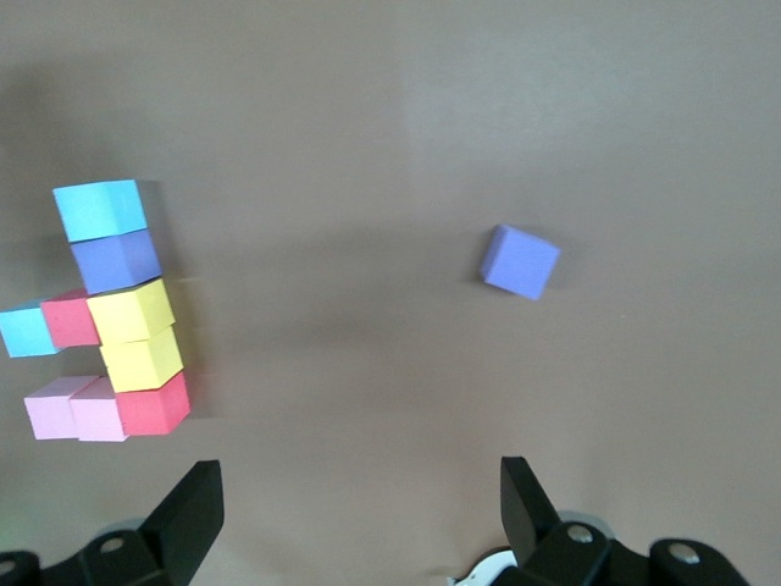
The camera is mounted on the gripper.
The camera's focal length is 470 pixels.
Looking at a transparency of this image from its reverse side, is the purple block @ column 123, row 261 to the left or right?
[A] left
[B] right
B
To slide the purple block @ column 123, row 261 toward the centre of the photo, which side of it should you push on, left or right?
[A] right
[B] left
B
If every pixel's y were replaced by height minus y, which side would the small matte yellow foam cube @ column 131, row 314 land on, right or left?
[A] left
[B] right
A
